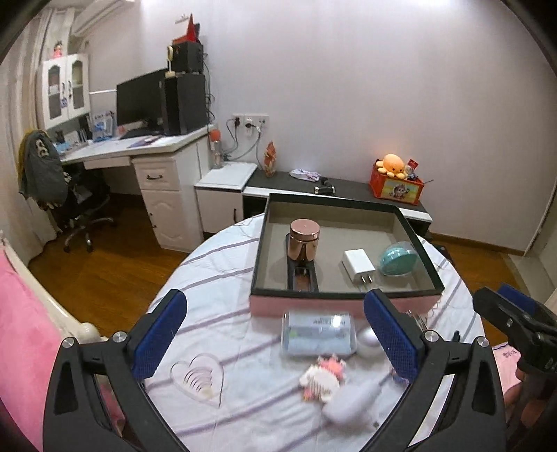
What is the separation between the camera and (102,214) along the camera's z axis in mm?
1677

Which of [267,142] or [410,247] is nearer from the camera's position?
[410,247]

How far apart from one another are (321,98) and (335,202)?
1.054m

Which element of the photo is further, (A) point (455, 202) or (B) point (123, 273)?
(A) point (455, 202)

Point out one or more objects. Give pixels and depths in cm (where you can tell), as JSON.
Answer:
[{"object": "round table", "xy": [222, 288], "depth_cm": 30.5}, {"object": "clear rectangular case", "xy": [318, 333]}, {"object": "teal round container", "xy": [397, 258], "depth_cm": 30.8}, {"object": "shallow box", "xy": [347, 296], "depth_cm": 24.1}, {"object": "white charger plug", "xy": [358, 266], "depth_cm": 31.5}, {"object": "dark flat remote-like case", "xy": [302, 277], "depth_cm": 31.5}]

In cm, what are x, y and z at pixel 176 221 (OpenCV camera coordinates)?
(-58.4, -4.6, 120.6)

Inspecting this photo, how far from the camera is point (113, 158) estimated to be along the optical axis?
0.974 meters

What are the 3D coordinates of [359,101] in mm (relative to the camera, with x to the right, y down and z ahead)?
(541, -805, 1097)

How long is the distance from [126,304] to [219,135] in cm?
120.9

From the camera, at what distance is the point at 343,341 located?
0.220 metres

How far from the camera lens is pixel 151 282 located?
113.6 cm

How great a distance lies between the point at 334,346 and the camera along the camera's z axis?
0.217 metres

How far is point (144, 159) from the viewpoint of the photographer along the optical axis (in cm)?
96.3

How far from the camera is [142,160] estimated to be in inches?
38.09

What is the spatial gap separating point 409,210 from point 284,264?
1157mm

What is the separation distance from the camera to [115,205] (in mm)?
1809

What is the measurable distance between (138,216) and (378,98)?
2.106 metres

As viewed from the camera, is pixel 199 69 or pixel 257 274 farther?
pixel 199 69
